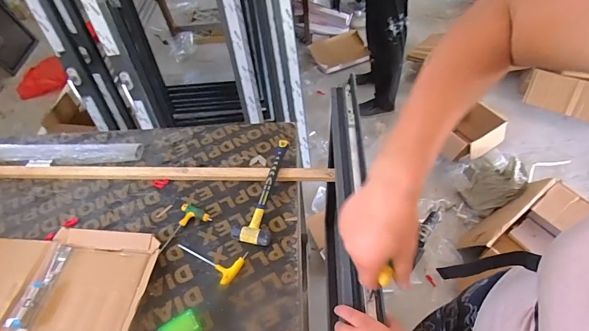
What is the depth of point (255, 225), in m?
0.698
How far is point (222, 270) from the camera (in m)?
0.654
